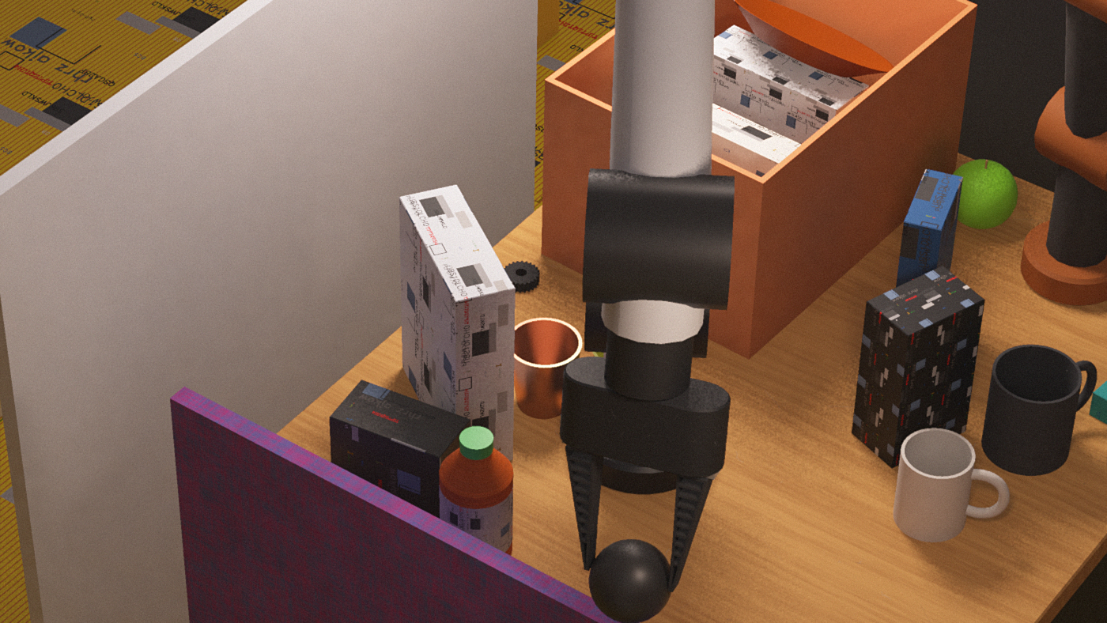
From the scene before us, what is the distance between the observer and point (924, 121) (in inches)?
119.95

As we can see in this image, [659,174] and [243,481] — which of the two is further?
[243,481]

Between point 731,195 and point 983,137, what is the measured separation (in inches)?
45.51

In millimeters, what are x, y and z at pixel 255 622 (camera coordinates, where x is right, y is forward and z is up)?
(-279, 2804, -292)

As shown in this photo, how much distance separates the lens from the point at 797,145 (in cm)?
293.2

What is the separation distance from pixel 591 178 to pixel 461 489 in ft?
1.552

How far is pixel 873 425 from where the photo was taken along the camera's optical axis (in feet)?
9.268

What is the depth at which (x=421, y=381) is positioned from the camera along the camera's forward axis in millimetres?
2860

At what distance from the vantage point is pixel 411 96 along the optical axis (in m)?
3.325

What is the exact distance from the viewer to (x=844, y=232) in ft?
9.849

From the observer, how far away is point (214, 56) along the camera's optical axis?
2.972 meters

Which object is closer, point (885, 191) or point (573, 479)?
point (573, 479)

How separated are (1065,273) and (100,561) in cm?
105.3

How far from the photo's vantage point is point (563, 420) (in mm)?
2377

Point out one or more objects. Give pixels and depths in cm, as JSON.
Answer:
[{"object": "mug", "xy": [940, 486], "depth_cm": 270.7}]

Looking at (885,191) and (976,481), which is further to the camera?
(885,191)

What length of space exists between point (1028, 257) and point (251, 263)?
32.21 inches

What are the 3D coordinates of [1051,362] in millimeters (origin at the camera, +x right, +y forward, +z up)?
(472, 2831, -48)
